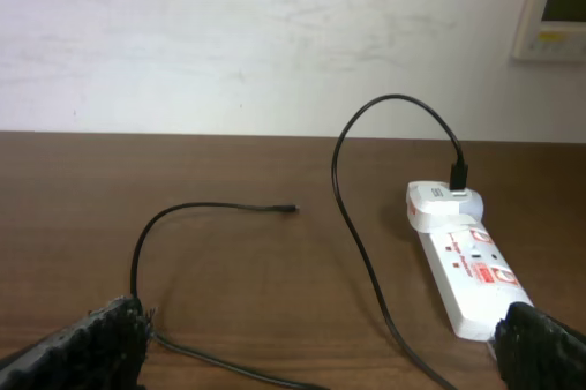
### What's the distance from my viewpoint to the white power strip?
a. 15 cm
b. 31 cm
b

